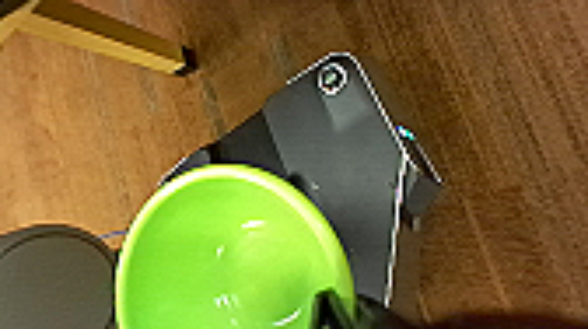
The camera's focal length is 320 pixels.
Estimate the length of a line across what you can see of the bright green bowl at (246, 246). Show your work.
Actual size ≈ 10.0 cm
Edges: (124, 246), (337, 246)
Size in the image = 337 − 124 = 213 px
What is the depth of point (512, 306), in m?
0.72
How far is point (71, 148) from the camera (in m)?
1.57
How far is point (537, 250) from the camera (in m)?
0.71
